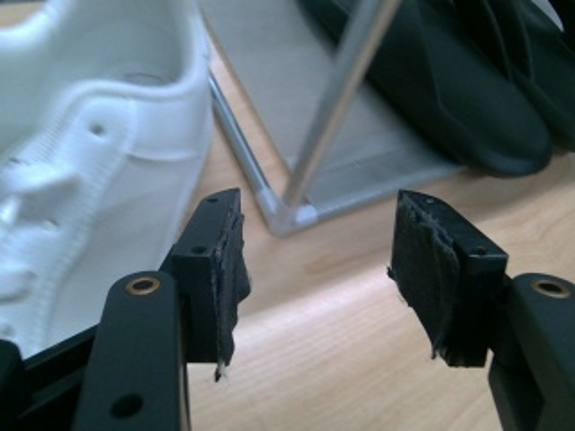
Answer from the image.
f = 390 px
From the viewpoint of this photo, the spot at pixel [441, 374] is 21.0 centimetres away.
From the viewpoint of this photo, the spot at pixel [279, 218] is 21.0 centimetres away.
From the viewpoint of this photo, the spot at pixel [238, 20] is 30.0 centimetres away.
